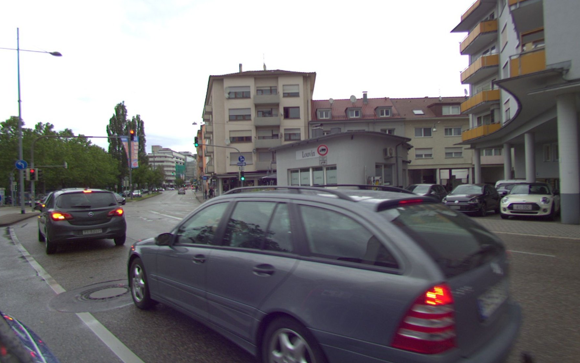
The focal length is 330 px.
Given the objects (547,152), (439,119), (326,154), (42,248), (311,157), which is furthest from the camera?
(439,119)

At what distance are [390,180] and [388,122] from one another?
24.6m

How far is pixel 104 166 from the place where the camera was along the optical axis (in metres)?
77.8

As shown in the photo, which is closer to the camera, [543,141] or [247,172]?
[543,141]

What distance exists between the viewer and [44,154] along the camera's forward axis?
52.3 metres

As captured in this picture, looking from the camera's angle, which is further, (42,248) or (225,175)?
(225,175)

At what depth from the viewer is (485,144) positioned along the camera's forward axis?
96.9ft

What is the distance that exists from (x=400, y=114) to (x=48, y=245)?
4369 cm

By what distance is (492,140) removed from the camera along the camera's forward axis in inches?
1119

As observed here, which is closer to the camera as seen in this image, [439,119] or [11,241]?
[11,241]

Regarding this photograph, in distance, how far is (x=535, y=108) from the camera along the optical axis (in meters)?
15.5

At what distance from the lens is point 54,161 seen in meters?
59.6

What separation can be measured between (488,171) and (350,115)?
2222cm

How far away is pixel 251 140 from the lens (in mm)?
53501

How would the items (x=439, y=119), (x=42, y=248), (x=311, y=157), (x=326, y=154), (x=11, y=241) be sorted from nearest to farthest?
1. (x=42, y=248)
2. (x=11, y=241)
3. (x=326, y=154)
4. (x=311, y=157)
5. (x=439, y=119)

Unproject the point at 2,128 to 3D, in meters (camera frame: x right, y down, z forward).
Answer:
(-43.92, -7.92, 50.13)

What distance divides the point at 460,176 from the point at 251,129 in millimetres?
37606

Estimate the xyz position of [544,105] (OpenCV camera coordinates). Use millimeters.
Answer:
(11807, -3426, 15041)

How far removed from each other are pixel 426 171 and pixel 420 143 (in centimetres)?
642

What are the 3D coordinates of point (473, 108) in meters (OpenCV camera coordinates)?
(16.25, -6.28, 28.78)

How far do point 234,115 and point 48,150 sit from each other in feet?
131

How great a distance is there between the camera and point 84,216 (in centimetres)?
773

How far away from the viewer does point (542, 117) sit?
55.0ft
